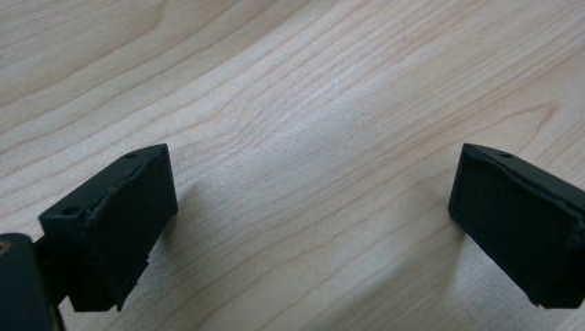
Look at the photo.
the surface at x=438, y=167 depth (from camera)	10.5 centimetres
d(the surface at x=415, y=122, the surface at x=226, y=126)	7.1 centimetres
the surface at x=29, y=44-the surface at x=453, y=211 closer to camera	the surface at x=453, y=211
estimated depth of the surface at x=155, y=157	7.9 centimetres
the surface at x=184, y=133 camera distance	11.0 centimetres
